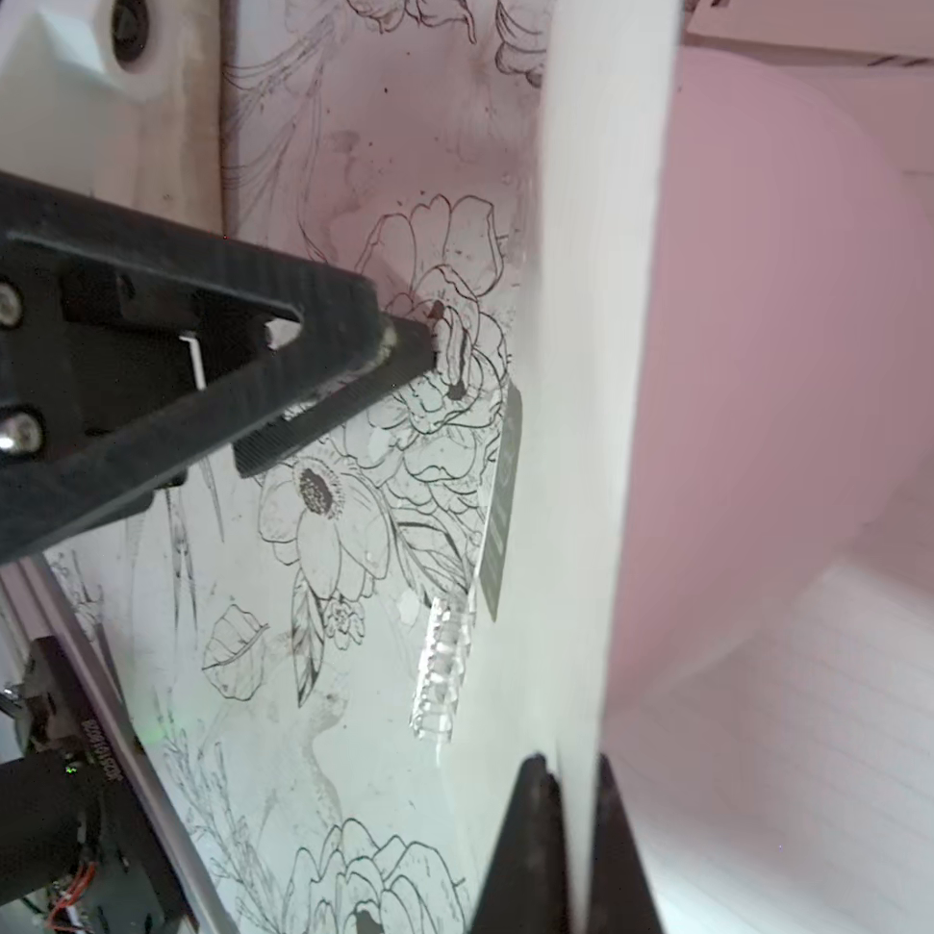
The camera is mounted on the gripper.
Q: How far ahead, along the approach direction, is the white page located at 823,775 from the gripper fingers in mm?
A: 41 millimetres
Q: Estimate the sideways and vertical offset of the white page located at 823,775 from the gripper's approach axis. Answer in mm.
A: right 61 millimetres; down 50 millimetres
